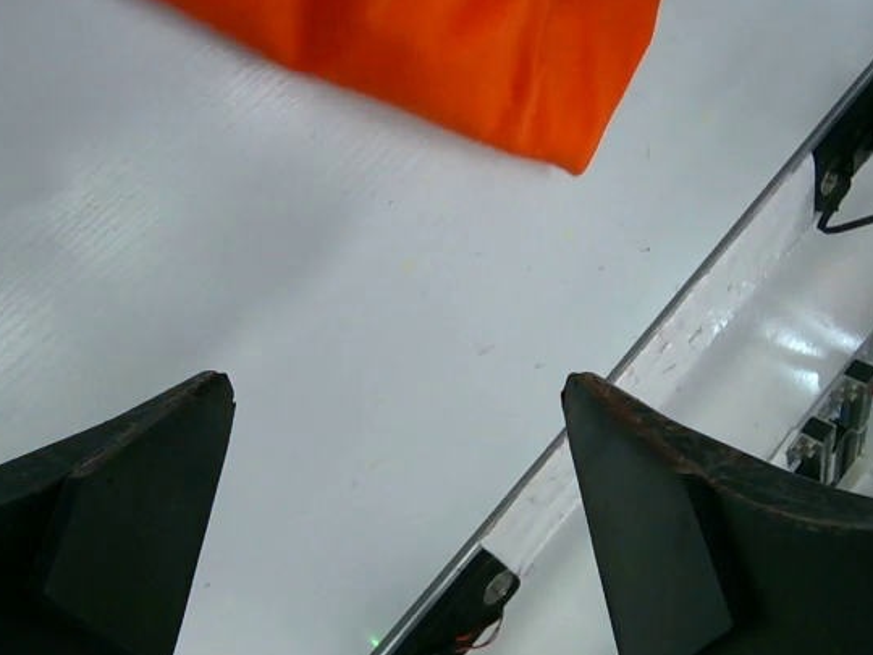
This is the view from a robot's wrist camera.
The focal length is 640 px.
Operator: From the wrist camera, does the orange cloth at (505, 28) show up left or right of the gripper?
Robot: right
Operator: The orange cloth — how far ahead of the fingertips along the approach axis?
Robot: approximately 16 centimeters
